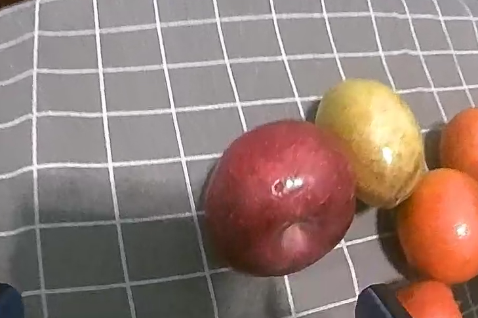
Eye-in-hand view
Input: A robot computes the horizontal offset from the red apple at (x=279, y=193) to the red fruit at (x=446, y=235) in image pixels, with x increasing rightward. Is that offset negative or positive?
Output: positive
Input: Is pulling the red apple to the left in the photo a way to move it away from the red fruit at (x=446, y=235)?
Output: yes
